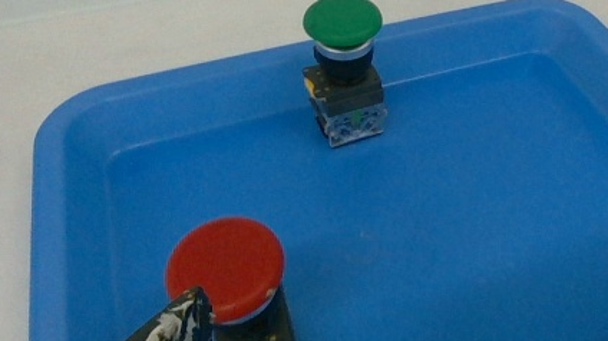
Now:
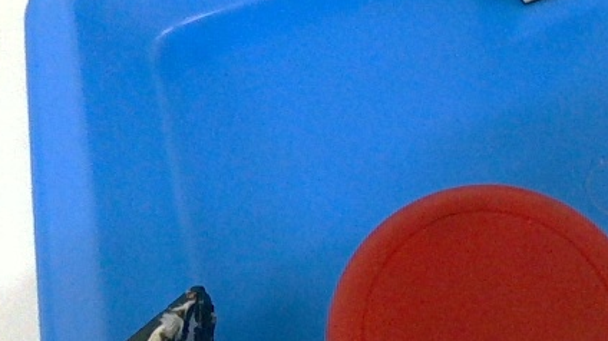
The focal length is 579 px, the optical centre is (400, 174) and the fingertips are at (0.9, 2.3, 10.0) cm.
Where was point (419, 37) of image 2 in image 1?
[268, 164]
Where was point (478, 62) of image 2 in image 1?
[300, 180]
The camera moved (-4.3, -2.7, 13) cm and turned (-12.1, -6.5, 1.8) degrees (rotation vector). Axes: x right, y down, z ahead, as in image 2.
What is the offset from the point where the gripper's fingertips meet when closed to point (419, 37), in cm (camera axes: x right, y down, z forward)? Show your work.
Match in image 1: (268, 164)
Lens distortion: small
Corrected for the turn = (268, 164) rotated by (12.1, 6.5, -1.8) degrees = (331, 44)
Parallax in x = 331 - 419 = -88 px
Pixels from centre = 331 - 400 = -69 px
Depth = (focal length × move right - pixels from centre × move ahead) / parallax = (579 × (-4.3) - (-69) × 13) / (-88) = (-2489.7 - (-897)) / (-88) = -1592.7 / (-88) = 18.1 cm
Right of the camera = (x - centre x) × depth / focal length = (419 - 400) × 18.1 / 579 = 0.6 cm
Down from the camera = (y - centre y) × depth / focal length = (37 - 174) × 18.1 / 579 = -4.3 cm
Offset = (right, down, depth) - fingertips = (0.6, -4.3, 18.1) - (0.9, 2.3, 10.0) = (-0.3, -6.6, 8.1) cm
Between the fingers? no
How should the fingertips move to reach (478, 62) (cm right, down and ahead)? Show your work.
Match in image 1: (300, 180)
Lens distortion: small
Corrected for the turn = (300, 180) rotated by (12.1, 6.5, -1.8) degrees = (364, 59)
Parallax in x = 364 - 478 = -114 px
Pixels from centre = 364 - 400 = -36 px
Depth = (focal length × move right - pixels from centre × move ahead) / parallax = (579 × (-4.3) - (-36) × 13) / (-114) = (-2489.7 - (-468)) / (-114) = -2021.7 / (-114) = 17.7 cm
Right of the camera = (x - centre x) × depth / focal length = (478 - 400) × 17.7 / 579 = 2.4 cm
Down from the camera = (y - centre y) × depth / focal length = (62 - 174) × 17.7 / 579 = -3.4 cm
Offset = (right, down, depth) - fingertips = (2.4, -3.4, 17.7) - (0.9, 2.3, 10.0) = (1.5, -5.7, 7.7) cm
Between the fingers? no
